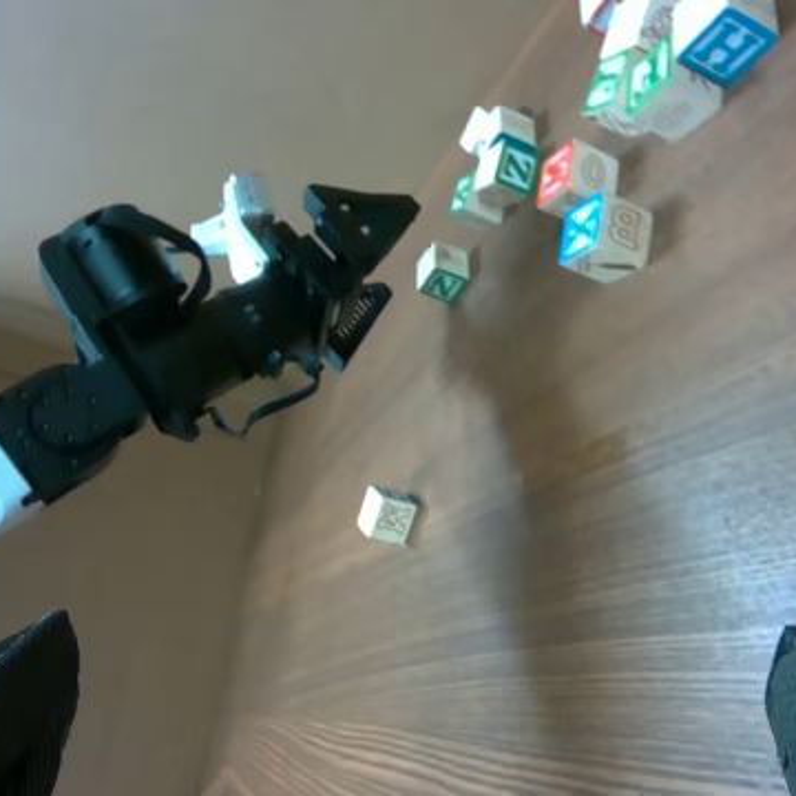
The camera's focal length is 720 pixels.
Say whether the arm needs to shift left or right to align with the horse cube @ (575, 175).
I'm going with right.
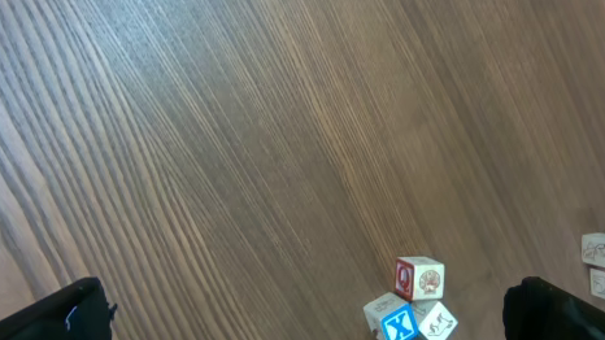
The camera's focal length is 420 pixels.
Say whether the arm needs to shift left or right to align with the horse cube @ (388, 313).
I'm going with right.
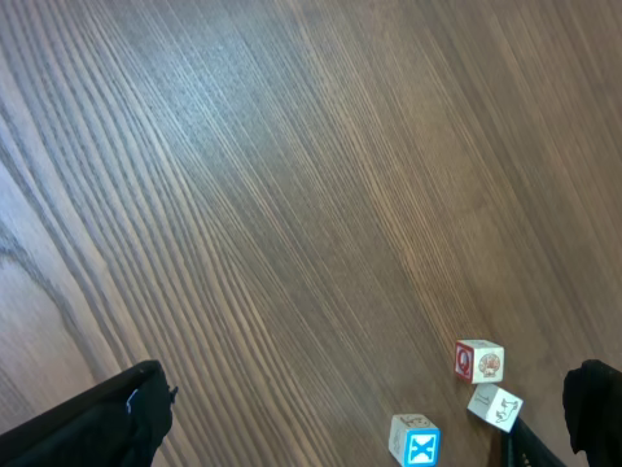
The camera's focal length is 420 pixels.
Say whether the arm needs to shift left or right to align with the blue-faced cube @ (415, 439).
I'm going with right.
